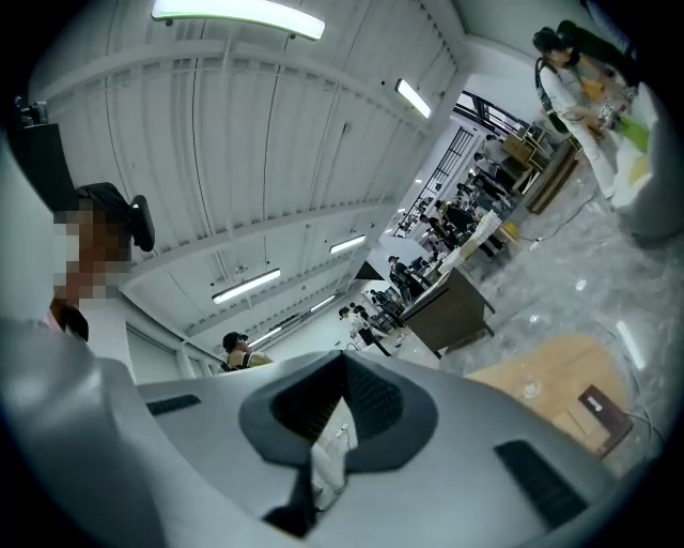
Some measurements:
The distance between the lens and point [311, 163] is 5.8ft.
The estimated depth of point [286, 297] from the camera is 12.7ft.
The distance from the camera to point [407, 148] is 8.6ft.
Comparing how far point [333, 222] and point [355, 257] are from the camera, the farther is point [355, 257].
